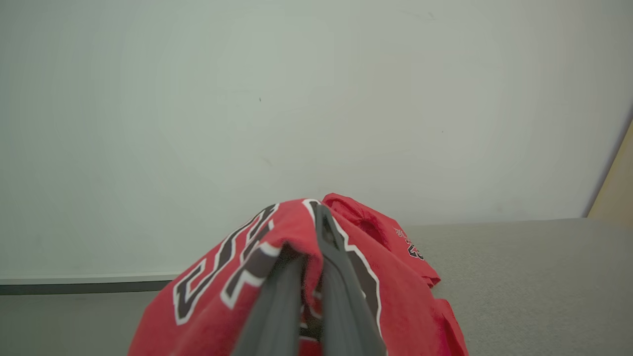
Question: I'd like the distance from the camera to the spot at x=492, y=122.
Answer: 73.8 cm.

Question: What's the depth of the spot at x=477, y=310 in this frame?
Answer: 29.7 cm.

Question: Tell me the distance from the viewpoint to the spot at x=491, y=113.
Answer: 72.7 cm.

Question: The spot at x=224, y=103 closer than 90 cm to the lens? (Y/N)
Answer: Y.

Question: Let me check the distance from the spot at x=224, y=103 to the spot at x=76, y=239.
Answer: 57.4 cm.

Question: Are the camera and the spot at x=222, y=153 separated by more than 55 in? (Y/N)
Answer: N.

